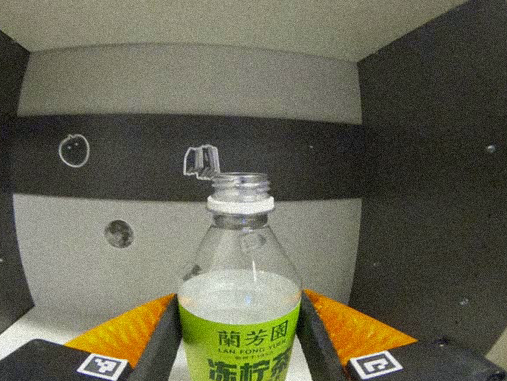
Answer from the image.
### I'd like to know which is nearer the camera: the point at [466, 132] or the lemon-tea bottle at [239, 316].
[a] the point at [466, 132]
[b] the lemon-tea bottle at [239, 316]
b

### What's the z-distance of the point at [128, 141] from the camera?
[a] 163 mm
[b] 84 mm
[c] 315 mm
c

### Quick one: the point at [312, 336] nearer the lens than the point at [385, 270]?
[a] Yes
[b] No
a

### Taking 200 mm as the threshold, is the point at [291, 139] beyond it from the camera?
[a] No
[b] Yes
b

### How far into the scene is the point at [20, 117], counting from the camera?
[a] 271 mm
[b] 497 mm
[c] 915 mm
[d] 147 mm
a

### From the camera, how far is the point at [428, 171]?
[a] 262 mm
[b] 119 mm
a

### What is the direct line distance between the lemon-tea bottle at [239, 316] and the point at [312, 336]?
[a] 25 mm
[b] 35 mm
b

